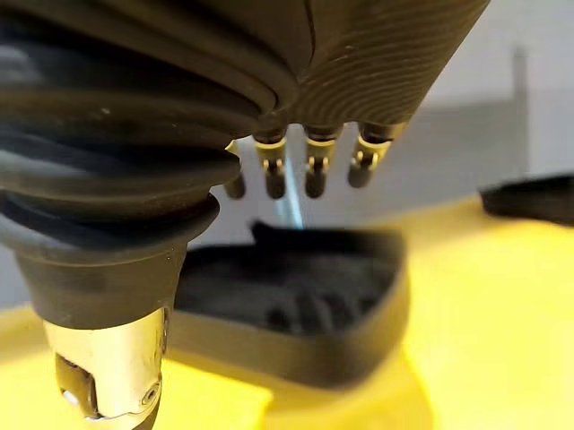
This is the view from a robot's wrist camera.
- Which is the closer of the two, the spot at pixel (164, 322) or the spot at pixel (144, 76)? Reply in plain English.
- The spot at pixel (164, 322) and the spot at pixel (144, 76) differ in depth, and the closer of them is the spot at pixel (144, 76).
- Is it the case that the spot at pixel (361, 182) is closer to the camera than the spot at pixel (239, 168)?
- no
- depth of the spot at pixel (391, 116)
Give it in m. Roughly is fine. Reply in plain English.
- In camera coordinates, the spot at pixel (391, 116) has a depth of 0.09 meters.
